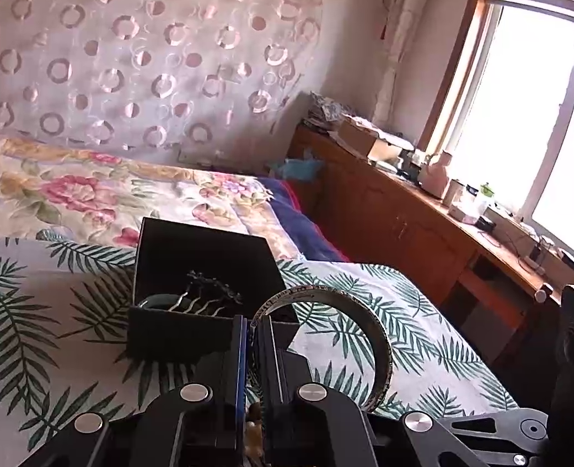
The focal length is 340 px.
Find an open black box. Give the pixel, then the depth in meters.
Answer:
[197, 251], 0.329 meters

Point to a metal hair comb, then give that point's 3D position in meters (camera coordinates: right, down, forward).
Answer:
[209,293], at (-0.074, 0.058, 0.317)

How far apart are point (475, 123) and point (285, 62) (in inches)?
49.54

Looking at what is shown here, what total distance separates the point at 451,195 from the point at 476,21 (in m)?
1.197

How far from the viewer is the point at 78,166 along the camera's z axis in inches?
42.09

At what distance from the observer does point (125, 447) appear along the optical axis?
59 millimetres

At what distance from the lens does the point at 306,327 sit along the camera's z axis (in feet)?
1.128

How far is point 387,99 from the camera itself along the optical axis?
207.3 centimetres

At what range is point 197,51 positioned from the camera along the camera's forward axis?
174.5cm

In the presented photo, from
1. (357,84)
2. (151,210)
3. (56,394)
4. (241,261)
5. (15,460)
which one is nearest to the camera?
(15,460)

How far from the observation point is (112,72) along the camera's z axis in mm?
1581

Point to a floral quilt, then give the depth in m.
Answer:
(59, 191), 0.883 m

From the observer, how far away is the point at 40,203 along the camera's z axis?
0.783 metres

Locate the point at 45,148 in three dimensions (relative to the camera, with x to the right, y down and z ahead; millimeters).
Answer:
(-934, -345, 1053)

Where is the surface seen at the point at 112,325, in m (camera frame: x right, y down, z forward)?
(-0.144, 0.077, 0.247)

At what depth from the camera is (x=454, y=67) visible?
1719 mm

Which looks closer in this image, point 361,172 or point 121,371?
point 121,371

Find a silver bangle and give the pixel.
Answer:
[379, 339]

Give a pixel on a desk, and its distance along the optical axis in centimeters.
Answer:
[418,208], 148.8 centimeters

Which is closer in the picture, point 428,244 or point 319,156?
point 428,244

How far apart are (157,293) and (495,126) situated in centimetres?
204.1

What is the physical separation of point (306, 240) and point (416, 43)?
5.547 feet
